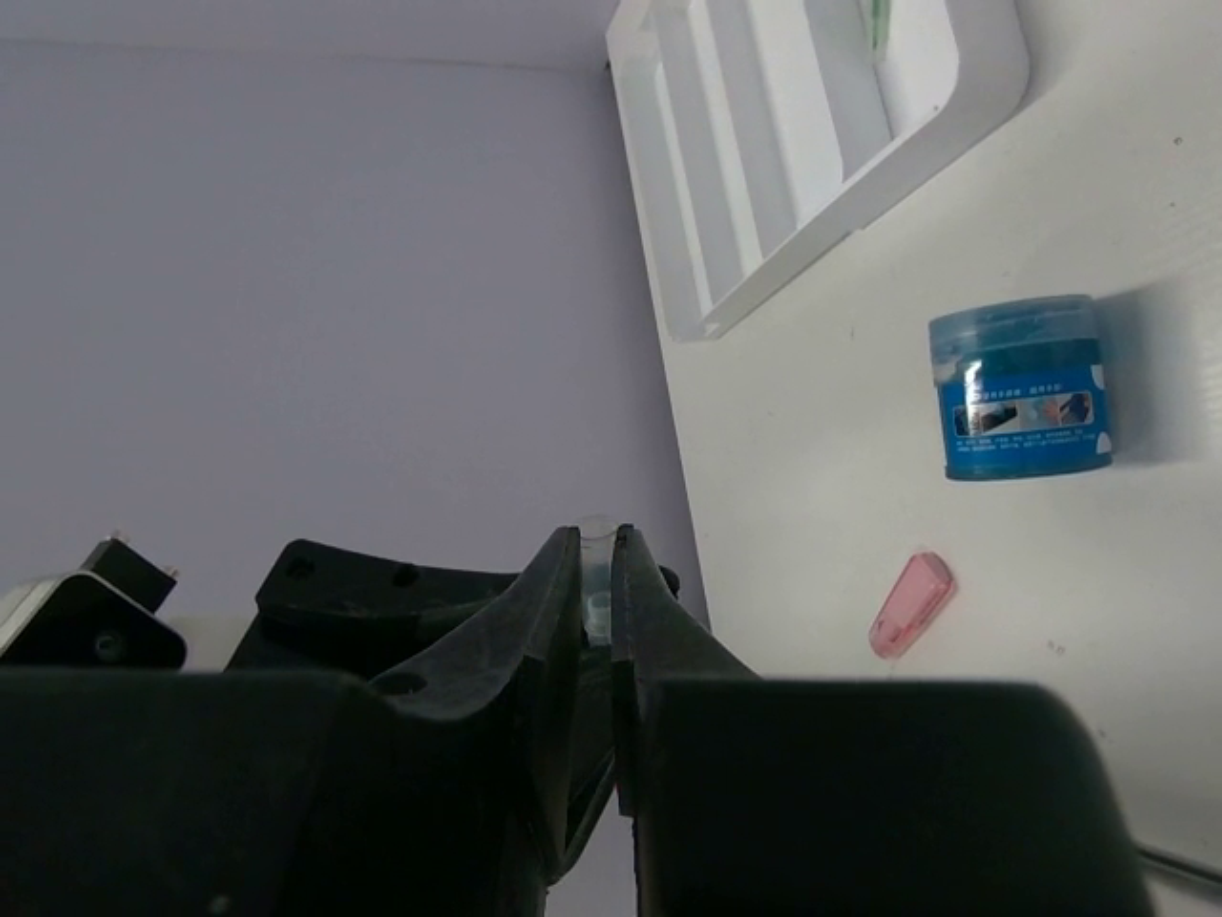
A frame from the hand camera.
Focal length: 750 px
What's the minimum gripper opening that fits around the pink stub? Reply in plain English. 2.7 centimetres wide.
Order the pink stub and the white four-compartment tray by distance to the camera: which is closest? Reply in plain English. Going with the pink stub.
